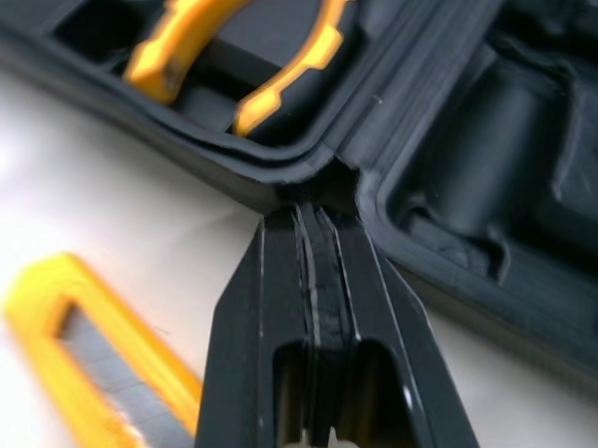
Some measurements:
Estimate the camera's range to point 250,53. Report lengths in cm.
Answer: About 10.6 cm
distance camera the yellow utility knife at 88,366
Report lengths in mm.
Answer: About 97 mm
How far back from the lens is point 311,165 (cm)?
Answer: About 8.7 cm
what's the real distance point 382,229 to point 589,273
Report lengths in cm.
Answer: About 4.9 cm
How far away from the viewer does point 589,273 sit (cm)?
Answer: About 8.7 cm
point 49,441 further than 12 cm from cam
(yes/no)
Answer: No
